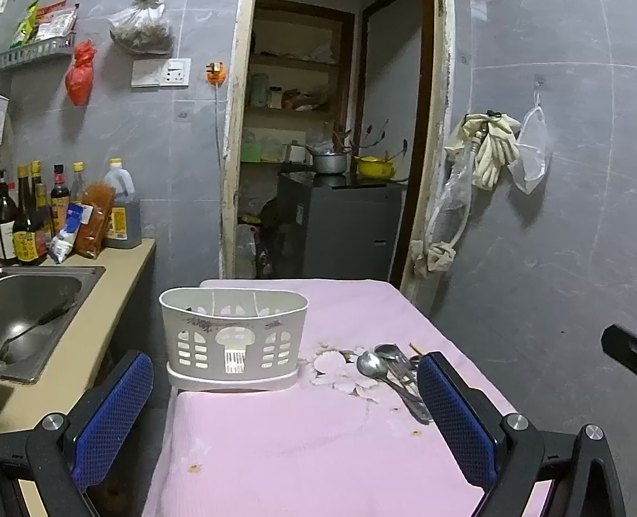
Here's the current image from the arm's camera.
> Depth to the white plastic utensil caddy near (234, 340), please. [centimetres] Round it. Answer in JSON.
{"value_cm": 37}
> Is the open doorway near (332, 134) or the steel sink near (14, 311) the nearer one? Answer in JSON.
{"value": "steel sink"}
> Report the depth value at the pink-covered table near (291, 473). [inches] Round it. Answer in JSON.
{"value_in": 11}
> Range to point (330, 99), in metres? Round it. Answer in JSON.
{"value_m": 2.13}
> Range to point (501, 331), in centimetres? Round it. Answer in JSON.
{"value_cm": 92}
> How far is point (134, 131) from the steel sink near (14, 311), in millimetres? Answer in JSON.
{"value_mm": 603}
